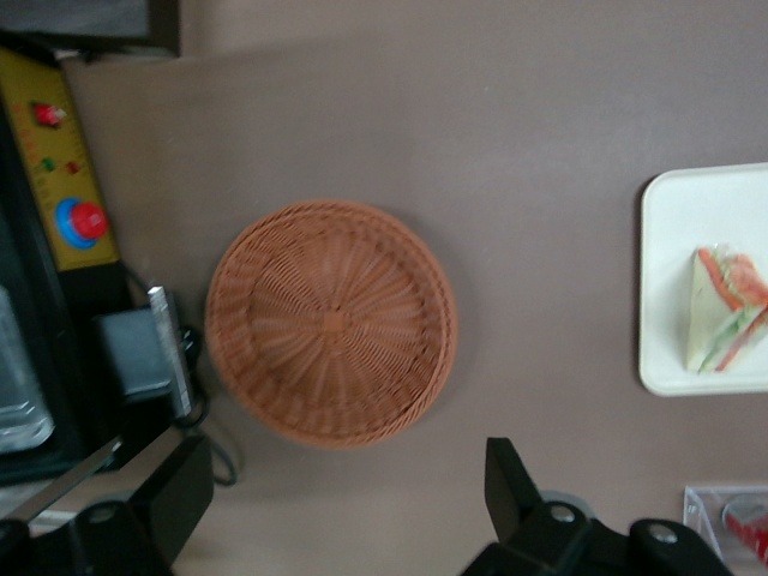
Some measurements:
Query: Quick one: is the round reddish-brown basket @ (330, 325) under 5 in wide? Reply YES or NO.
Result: NO.
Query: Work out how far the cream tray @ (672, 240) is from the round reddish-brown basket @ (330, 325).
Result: About 16 in.
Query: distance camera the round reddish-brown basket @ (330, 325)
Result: About 23 in.
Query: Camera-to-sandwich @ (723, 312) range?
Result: About 19 in.
